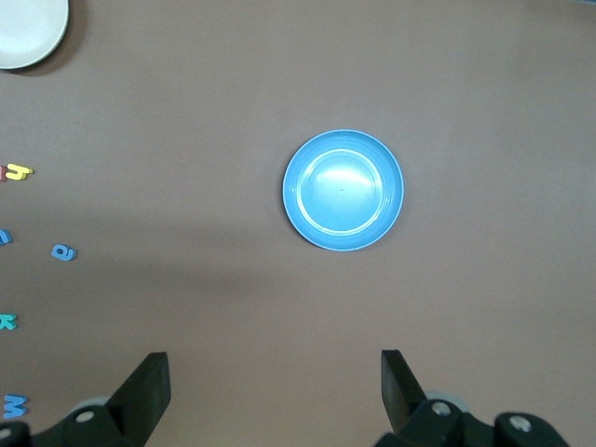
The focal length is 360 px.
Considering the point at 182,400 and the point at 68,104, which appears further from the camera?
the point at 182,400

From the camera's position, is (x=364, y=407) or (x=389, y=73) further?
(x=364, y=407)

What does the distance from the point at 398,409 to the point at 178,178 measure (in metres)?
0.546

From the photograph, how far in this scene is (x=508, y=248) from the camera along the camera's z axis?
630 mm

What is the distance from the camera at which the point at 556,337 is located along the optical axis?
65.0 cm

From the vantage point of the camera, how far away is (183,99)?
58.4 cm

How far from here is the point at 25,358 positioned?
0.615 m

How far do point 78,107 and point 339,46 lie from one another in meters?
0.435

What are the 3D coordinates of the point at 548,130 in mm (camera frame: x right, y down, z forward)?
(428, -162, 612)

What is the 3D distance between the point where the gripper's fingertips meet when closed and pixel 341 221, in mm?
455

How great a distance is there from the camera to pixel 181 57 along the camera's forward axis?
578 millimetres

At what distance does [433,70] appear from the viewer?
0.596m

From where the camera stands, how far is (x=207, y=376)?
0.631 metres

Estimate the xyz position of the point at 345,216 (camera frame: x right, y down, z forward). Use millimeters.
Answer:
(77, -14, 606)

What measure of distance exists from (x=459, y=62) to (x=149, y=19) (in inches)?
20.12

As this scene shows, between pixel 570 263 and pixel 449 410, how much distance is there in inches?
27.27

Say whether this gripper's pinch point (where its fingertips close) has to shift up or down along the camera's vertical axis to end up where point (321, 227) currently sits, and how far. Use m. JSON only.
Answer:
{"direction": "up", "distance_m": 0.055}

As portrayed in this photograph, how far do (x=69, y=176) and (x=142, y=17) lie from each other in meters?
0.283

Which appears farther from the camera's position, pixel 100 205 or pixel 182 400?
pixel 182 400

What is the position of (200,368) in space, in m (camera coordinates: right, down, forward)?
(-0.174, 0.252, 0.629)

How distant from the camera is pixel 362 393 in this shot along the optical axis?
64.5 cm

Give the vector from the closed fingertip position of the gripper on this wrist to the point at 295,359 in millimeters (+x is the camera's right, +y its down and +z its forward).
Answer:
(3, 179, 471)

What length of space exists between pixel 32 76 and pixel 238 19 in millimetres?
343

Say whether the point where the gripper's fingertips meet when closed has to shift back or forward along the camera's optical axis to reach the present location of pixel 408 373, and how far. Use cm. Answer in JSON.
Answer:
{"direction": "back", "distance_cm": 3.7}

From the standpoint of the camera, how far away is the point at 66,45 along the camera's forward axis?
568 millimetres
